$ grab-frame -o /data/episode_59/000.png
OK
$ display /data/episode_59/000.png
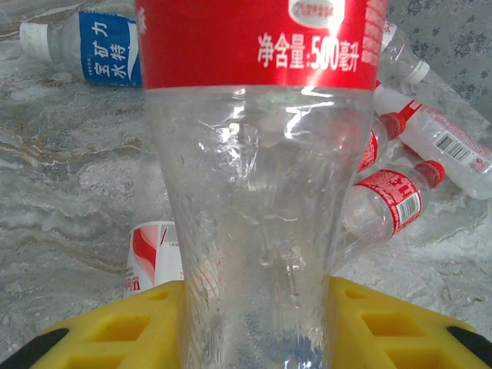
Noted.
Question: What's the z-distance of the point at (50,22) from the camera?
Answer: About 31.8 cm.

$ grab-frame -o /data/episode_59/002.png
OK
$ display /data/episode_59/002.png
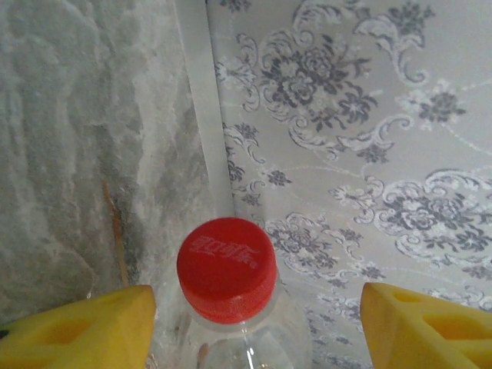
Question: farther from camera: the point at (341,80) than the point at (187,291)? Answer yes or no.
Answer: Yes.

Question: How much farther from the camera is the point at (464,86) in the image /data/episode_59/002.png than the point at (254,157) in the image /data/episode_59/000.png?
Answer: 4.2 cm.

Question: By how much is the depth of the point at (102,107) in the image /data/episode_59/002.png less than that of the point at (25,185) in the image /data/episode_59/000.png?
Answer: 16.9 cm.

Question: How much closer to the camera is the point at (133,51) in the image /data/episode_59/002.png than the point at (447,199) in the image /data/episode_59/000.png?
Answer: 30.7 cm.

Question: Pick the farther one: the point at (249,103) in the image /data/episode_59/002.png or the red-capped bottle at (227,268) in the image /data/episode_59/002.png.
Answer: The point at (249,103) in the image /data/episode_59/002.png.

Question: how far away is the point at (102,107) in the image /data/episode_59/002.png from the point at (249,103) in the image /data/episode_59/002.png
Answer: About 8.5 cm.

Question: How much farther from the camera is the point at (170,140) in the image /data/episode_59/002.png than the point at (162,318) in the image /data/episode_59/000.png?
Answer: 3.4 cm.

